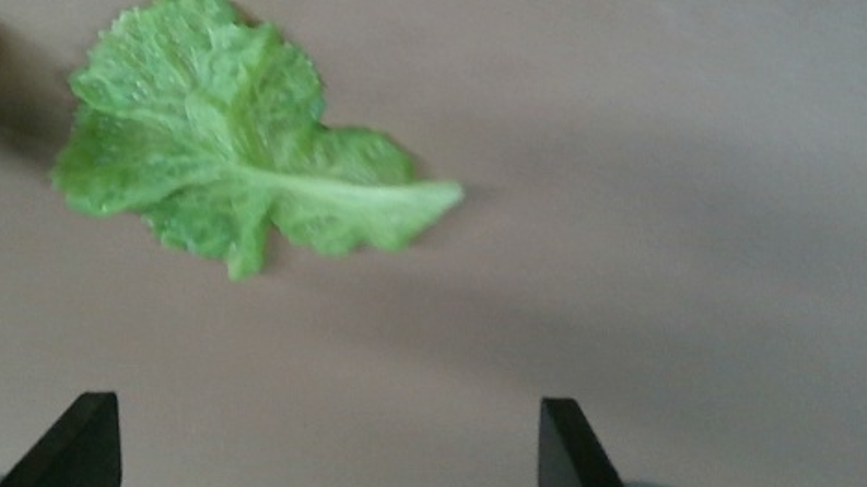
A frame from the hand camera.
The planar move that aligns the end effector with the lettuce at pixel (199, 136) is 6.5 centimeters to the left and 5.0 centimeters up.
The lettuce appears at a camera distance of 30.2 centimeters.
